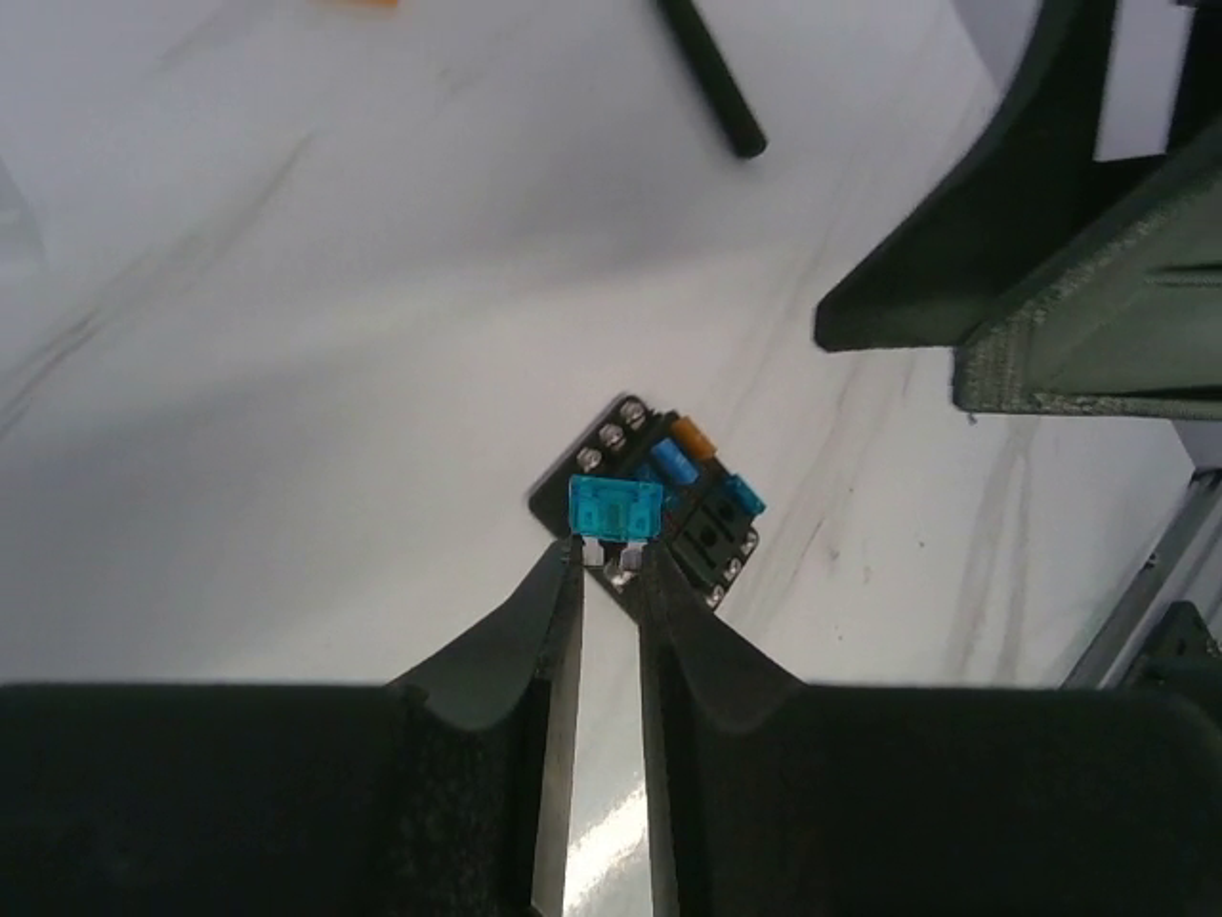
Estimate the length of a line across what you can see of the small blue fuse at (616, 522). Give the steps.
Physical size ≈ 1.8 cm
Edge pixels: (570, 518), (659, 527)
Apparent size = √((659 − 570)² + (527 − 518)²) = 89 px
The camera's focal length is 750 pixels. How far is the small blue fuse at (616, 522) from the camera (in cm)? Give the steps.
Distance = focal length × physical size ÷ apparent size = 750 × 1.8 ÷ 89 = 15.2 cm
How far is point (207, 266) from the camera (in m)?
0.24
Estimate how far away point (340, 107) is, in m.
0.28
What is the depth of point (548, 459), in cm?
28.4
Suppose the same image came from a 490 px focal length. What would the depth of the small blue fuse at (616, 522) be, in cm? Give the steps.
Distance = focal length × physical size ÷ apparent size = 490 × 1.8 ÷ 89 = 9.9 cm
